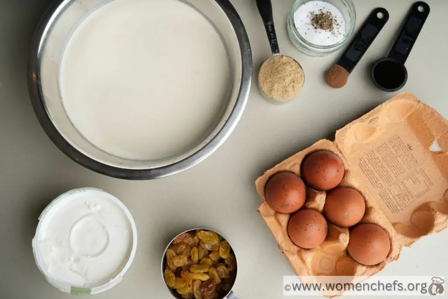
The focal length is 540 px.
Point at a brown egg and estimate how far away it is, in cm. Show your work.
Location: (369, 244)
Edge pixels: (352, 229), (385, 259)
Span in pixels = √((385 - 352)² + (259 - 229)²) = 45 px
True span ≈ 4.5 cm
Depth = focal length · true span / span in pixels = 540 · 4.5 / 45 = 54.0 cm
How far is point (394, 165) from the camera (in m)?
0.597
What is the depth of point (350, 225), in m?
0.558
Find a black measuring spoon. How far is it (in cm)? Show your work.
Location: (356, 48)
Edge pixels: (330, 86), (384, 8)
Span in pixels = √((384 - 330)² + (86 - 8)²) = 95 px
True span ≈ 10.5 cm
Depth = focal length · true span / span in pixels = 540 · 10.5 / 95 = 59.7 cm
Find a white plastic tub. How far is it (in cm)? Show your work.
Location: (85, 241)
Edge pixels: (61, 290), (107, 193)
Span in pixels = √((107 - 61)² + (290 - 193)²) = 107 px
True span ≈ 10.8 cm
Depth = focal length · true span / span in pixels = 540 · 10.8 / 107 = 54.5 cm
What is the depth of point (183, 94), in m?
0.576
